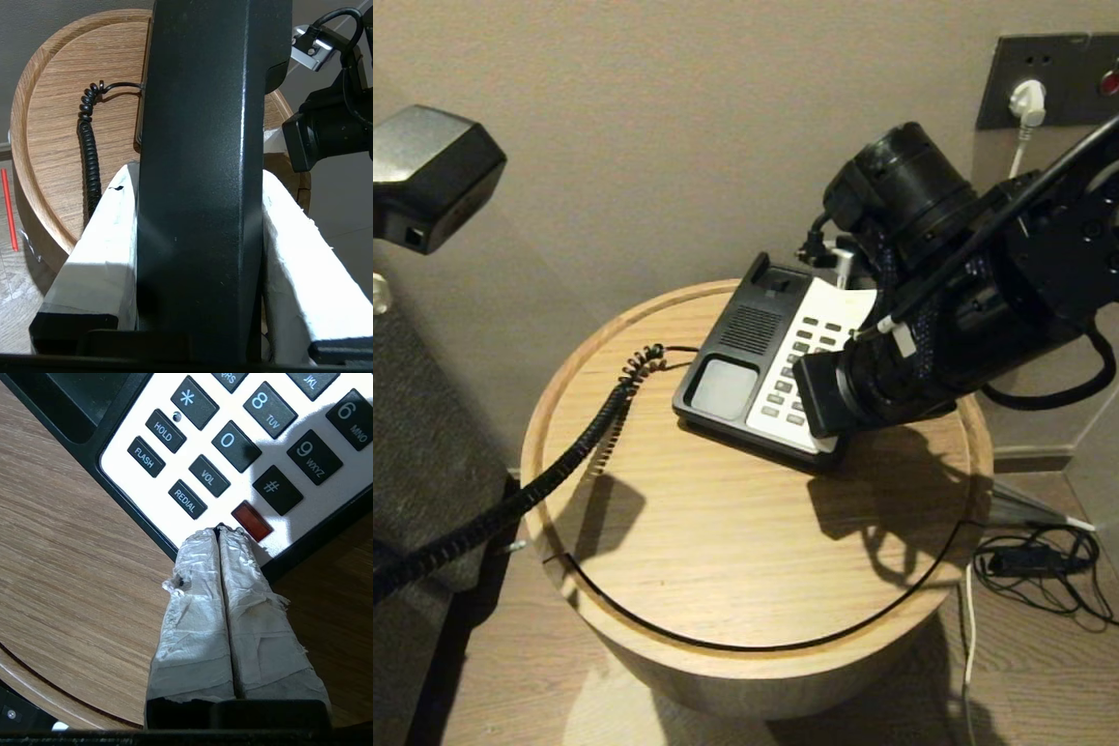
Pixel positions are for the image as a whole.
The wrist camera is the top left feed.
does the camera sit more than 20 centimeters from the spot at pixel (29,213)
Yes
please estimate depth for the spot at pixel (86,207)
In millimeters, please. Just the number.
362
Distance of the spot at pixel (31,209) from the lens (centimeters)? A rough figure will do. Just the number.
34
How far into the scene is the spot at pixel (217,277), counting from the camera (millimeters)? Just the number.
83
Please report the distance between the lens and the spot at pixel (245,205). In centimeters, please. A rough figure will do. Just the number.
9
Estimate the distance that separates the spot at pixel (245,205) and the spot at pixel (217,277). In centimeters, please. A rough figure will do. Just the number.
2
